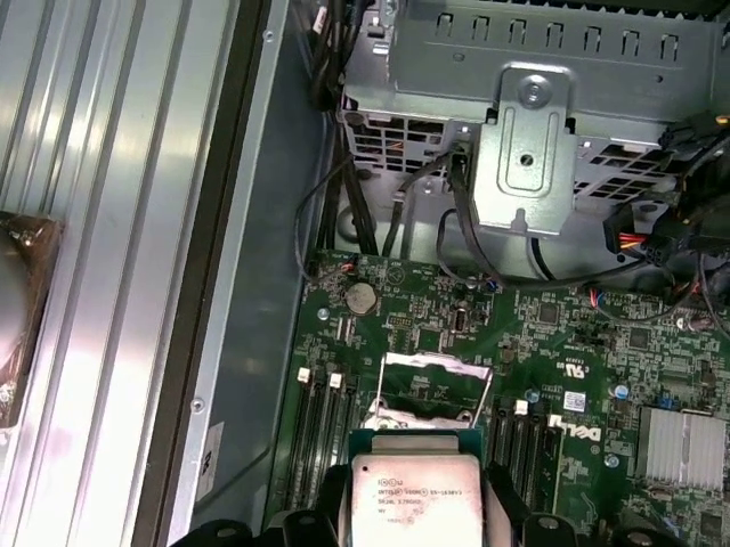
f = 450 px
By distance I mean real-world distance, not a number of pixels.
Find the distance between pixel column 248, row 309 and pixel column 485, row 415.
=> Roughly 0.168 m.
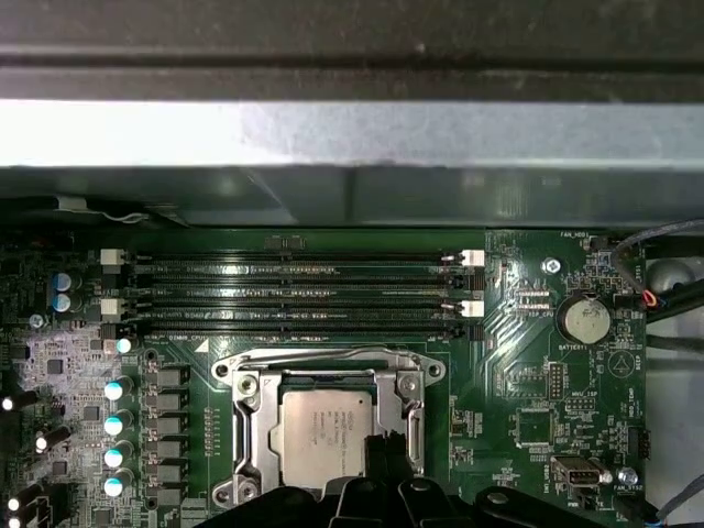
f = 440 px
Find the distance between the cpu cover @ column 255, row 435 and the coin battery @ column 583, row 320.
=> Roughly 0.150 m.
